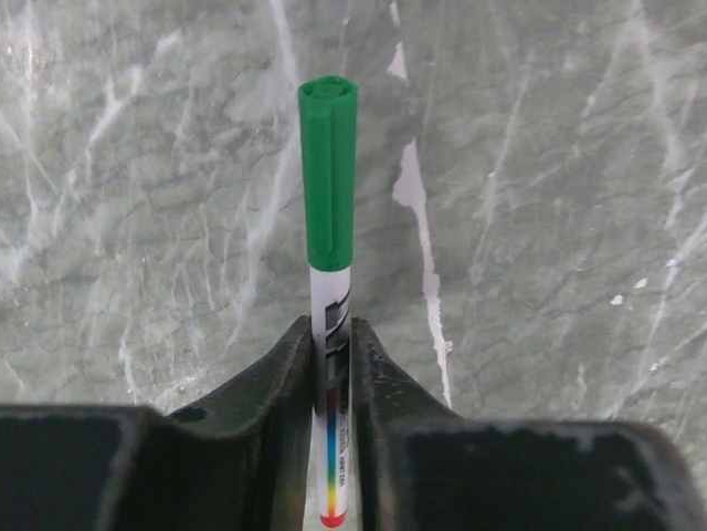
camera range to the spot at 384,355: 10.5 cm.
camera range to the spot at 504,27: 14.8 cm.
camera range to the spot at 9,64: 13.6 cm.
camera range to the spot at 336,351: 13.7 cm.
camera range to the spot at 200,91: 14.3 cm.
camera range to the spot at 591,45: 15.2 cm.
